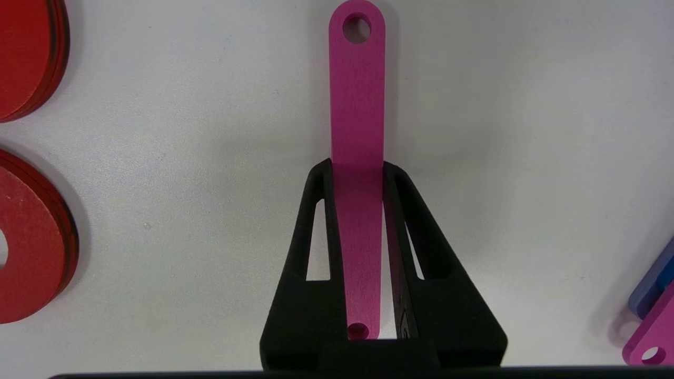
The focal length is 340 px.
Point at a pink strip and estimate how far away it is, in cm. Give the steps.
Location: (356, 58)
Endpoints: (333, 169), (382, 169)
Apparent size = 382 - 333 = 49 px
Actual size ≈ 1.6 cm
Depth = focal length · actual size / apparent size = 340 · 1.6 / 49 = 11.1 cm
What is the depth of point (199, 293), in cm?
13.9
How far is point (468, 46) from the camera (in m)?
0.114
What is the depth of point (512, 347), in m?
0.149
